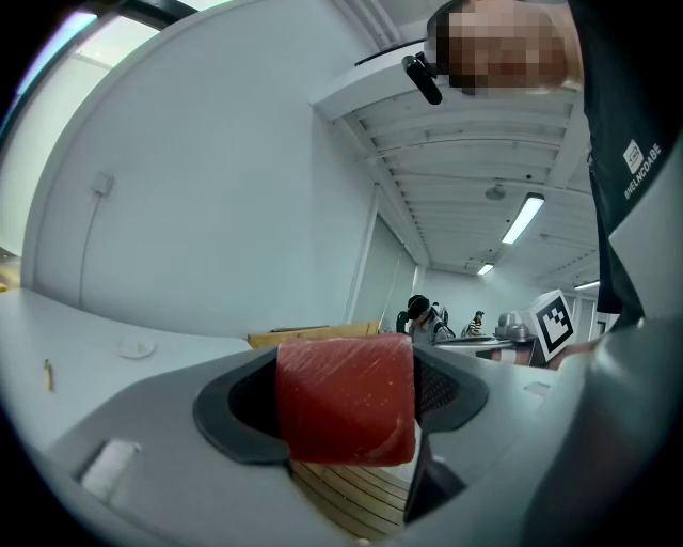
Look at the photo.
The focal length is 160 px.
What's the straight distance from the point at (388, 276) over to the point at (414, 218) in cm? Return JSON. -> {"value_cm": 121}
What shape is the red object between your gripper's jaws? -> It looks roughly like a square block with slightly rounded corners.
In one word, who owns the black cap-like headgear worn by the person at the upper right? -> Unknown
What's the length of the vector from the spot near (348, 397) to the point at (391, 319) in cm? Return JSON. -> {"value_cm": 394}
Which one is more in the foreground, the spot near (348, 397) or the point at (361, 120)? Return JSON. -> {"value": "spot near (348, 397)"}
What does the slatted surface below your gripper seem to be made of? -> It seems to be made of wood.
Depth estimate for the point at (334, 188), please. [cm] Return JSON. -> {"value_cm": 128}
